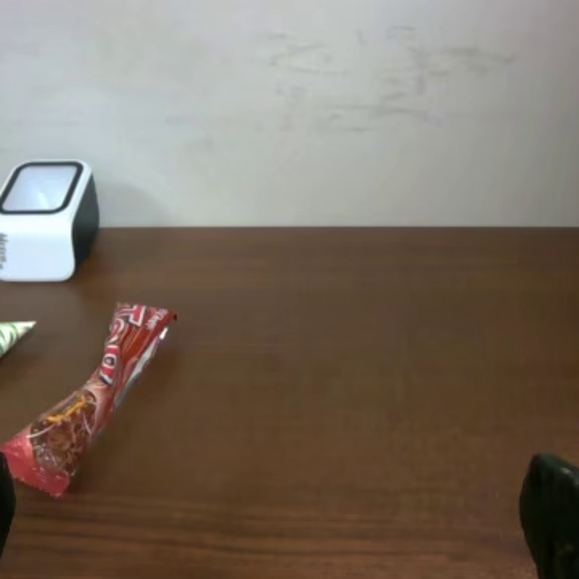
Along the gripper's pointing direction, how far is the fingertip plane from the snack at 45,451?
The gripper's remaining advance to be level with the snack at 45,451 is 6.5 in.
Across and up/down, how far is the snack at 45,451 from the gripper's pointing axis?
The in-plane displacement from the gripper axis to the snack at 45,451 amounts to 5.1 in to the left and 5.6 in down.
